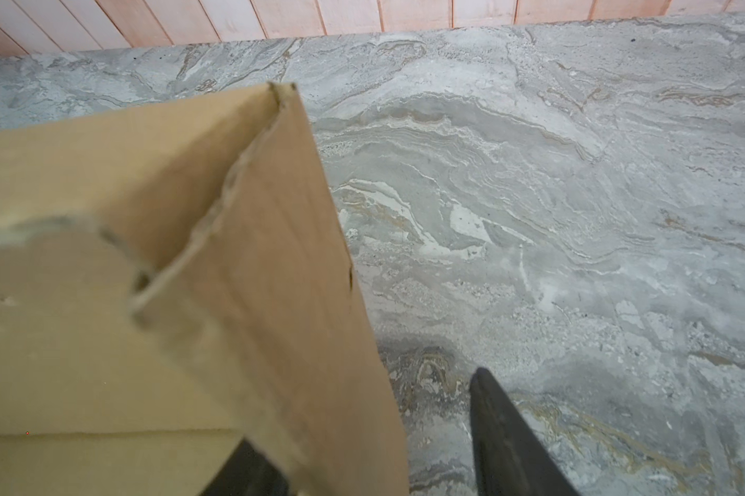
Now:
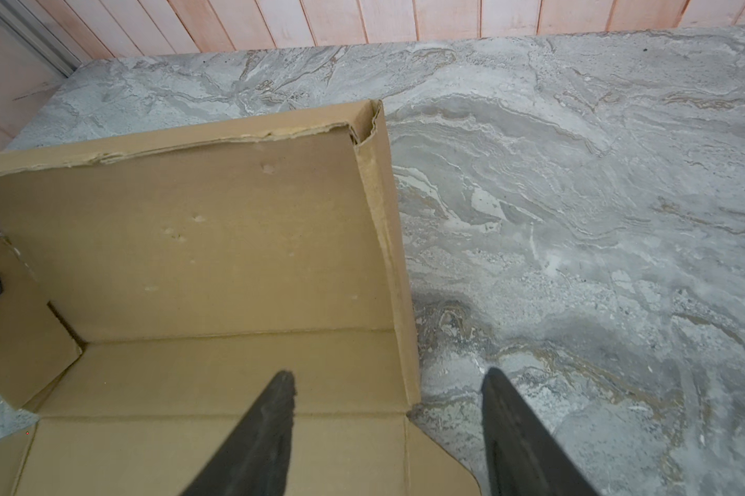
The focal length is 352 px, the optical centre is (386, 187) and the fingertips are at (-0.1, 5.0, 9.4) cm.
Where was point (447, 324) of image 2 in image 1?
[427, 377]
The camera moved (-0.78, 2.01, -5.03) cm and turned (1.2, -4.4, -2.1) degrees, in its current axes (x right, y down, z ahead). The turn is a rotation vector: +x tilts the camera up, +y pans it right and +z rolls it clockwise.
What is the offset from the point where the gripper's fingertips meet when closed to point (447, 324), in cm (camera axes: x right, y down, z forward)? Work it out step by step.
Same point in image 1: (427, 377)
Lens distortion: small
With the camera's turn undone = (427, 377) rotated by (-1.2, 4.4, 2.1) degrees = (448, 391)
Shift in y = 391 - 324 = 67 px
Pixels from centre = 391 - 187 = 204 px
Depth = (focal length * move down - pixels from centre * move ahead) / shift = (352 * 2.01 - 204 * (-5.03)) / 67 = (707.52 - (-1026.12)) / 67 = 1733.64 / 67 = 25.9 cm
Right of the camera ~ 4.6 cm
Down from the camera ~ 9.5 cm
From the fingertips = (right, down, depth) - fingertips = (4.6, 9.5, 25.9) - (-0.1, 5.0, 9.4) = (4.7, 4.5, 16.5) cm
If I closed now, would that point be between the fingertips? no
